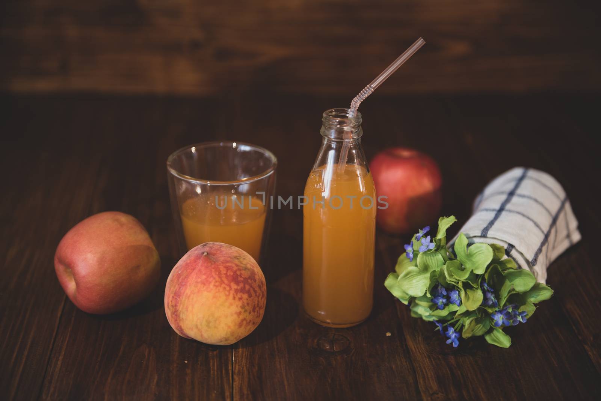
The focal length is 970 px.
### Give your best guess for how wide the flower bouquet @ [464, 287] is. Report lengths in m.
0.111 metres

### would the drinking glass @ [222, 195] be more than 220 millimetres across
nope

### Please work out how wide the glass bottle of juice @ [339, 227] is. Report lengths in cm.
5.6 centimetres

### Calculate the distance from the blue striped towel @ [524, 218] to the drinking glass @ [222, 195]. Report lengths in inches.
10.0 inches

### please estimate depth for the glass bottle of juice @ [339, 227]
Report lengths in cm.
75.0 centimetres

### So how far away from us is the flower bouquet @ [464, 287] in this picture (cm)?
74.0 centimetres

